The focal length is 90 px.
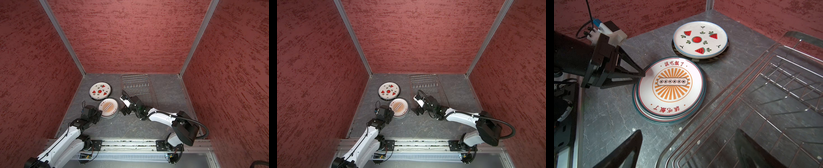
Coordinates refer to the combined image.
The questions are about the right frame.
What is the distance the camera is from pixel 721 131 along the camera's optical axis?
0.22m

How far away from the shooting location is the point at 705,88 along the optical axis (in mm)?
247

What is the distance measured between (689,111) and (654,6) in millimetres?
523

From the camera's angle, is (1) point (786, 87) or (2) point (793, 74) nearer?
(1) point (786, 87)

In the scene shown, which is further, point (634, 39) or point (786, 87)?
point (634, 39)

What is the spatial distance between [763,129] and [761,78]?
15.0cm

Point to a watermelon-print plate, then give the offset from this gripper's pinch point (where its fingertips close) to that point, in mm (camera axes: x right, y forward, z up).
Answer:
(699, 39), offset (52, 277, 205)

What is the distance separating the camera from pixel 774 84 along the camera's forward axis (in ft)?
0.93

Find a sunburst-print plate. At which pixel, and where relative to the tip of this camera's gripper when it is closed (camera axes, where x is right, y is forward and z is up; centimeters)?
[672,86], offset (-4.0, 16.9, 3.9)

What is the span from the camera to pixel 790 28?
14.22 inches

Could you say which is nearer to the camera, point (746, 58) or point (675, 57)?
point (675, 57)

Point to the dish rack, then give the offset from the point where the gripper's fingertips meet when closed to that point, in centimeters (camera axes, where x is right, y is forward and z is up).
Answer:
(772,87), offset (25.3, 18.3, 3.4)

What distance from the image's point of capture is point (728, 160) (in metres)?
0.19

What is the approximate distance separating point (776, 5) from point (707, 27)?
0.27 meters

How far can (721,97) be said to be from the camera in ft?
0.88

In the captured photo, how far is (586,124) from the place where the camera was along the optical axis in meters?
0.24

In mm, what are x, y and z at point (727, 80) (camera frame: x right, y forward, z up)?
(127, 299, 4)

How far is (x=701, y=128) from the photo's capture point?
0.746 ft

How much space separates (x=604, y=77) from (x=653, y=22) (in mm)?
462

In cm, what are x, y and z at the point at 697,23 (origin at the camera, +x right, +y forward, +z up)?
(4.7, 41.8, 24.3)
